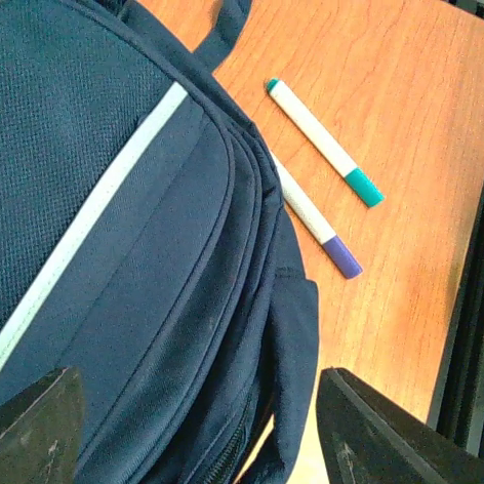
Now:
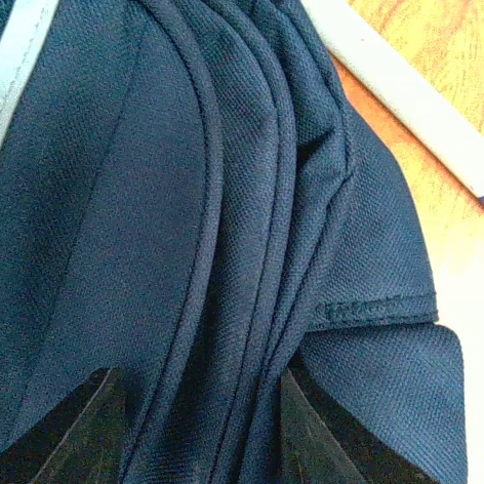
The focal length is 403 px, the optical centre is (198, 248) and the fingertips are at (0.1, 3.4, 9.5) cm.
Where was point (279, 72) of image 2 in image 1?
[255, 160]
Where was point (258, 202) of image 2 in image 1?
[248, 205]
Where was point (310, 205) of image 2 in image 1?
[269, 215]
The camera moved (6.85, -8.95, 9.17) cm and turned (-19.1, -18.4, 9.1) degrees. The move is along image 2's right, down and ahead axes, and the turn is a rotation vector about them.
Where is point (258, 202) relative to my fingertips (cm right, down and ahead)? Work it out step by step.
Same point in image 1: (248, 205)
Lens distortion: small
With the camera's turn undone = (248, 205) rotated by (19.1, 18.4, -9.1) degrees = (383, 24)
Parallax in y = 24 − 202 = -178 px
Pixels from centre = 24 − 248 = -224 px
Depth = (focal length × move down − pixels from centre × move ahead) ÷ parallax = (403 × (-8.95) − (-224) × 9.17) ÷ (-178) = (-3606.85 − (-2054.08)) ÷ (-178) = -1552.77 ÷ (-178) = 8.7 cm
Right of the camera = (x − centre x) × depth ÷ focal length = (258 − 198) × 8.7 ÷ 403 = 1.3 cm
Down from the camera = (y − centre y) × depth ÷ focal length = (202 − 248) × 8.7 ÷ 403 = -1.0 cm
Offset = (right, down, depth) − fingertips = (1.3, -1.0, 8.7) − (0.1, 3.4, 9.5) = (1.2, -4.4, -0.8) cm
Would the fingertips close on that exact spot? no
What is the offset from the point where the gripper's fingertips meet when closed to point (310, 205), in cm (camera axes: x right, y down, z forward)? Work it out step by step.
Same point in image 1: (269, 215)
Lens distortion: small
With the camera's turn undone = (269, 215) rotated by (19.1, 18.4, -9.1) degrees = (412, 30)
Parallax in y = 30 − 205 = -175 px
Pixels from centre = 30 − 248 = -218 px
Depth = (focal length × move down − pixels from centre × move ahead) ÷ parallax = (403 × (-8.95) − (-218) × 9.17) ÷ (-175) = (-3606.85 − (-1999.06)) ÷ (-175) = -1607.79 ÷ (-175) = 9.2 cm
Right of the camera = (x − centre x) × depth ÷ focal length = (310 − 198) × 9.2 ÷ 403 = 2.6 cm
Down from the camera = (y − centre y) × depth ÷ focal length = (205 − 248) × 9.2 ÷ 403 = -1.0 cm
Offset = (right, down, depth) − fingertips = (2.6, -1.0, 9.2) − (0.1, 3.4, 9.5) = (2.5, -4.4, -0.3) cm
Would the fingertips close on that exact spot? no
